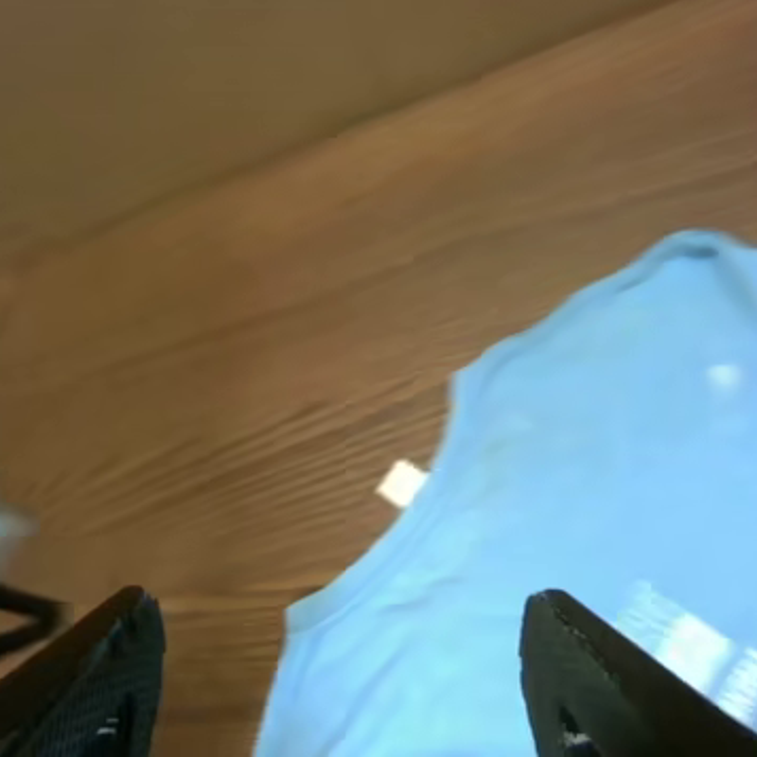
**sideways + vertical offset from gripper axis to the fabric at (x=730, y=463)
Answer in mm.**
Right 213 mm, then down 130 mm

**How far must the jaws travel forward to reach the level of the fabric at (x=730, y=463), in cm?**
Around 25 cm

